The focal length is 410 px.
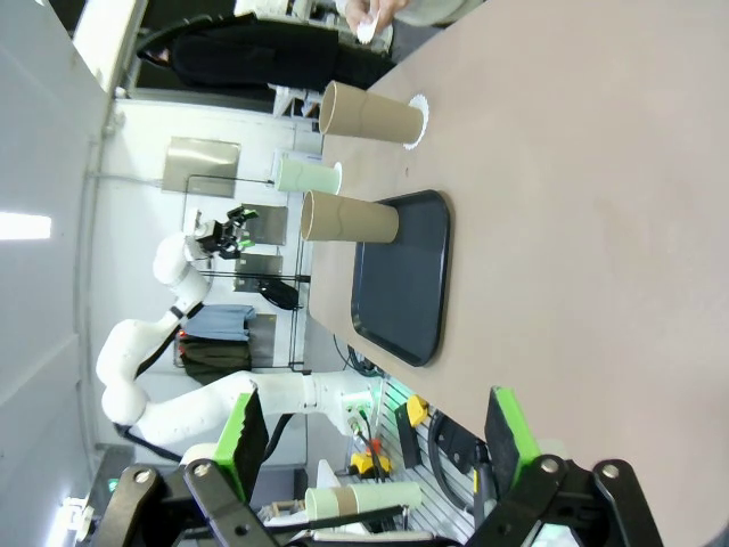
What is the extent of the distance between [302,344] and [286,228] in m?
1.318

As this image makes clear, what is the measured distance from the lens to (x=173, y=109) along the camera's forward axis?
3.897 meters

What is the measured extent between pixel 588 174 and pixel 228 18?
2.396 m

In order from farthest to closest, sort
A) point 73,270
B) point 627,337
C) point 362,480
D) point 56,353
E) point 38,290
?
point 73,270 > point 56,353 > point 38,290 > point 362,480 > point 627,337

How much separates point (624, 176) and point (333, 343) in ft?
11.693

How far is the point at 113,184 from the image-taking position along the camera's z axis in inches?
146.58

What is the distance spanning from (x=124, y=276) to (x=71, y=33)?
112.38 inches

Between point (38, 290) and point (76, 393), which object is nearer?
point (38, 290)

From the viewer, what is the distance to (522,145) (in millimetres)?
430

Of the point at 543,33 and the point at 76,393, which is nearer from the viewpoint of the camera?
the point at 543,33

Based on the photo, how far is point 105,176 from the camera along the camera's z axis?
368.2cm

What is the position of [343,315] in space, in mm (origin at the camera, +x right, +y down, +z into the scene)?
(-55, 65, 961)

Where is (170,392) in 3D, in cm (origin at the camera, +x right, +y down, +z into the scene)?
(-214.8, 114.9, 407.6)

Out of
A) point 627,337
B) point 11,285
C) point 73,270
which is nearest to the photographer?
point 627,337

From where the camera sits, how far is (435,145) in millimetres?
606

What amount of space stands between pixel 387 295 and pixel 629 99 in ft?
1.717

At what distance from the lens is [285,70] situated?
2170 millimetres

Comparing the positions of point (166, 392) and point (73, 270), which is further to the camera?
point (166, 392)

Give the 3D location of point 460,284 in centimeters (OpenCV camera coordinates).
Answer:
(12.3, -0.4, 53.3)

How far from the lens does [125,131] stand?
12.218 ft

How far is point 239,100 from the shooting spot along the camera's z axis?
13.598 feet

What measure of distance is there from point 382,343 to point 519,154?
16.36 inches

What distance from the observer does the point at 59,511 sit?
2.500 meters
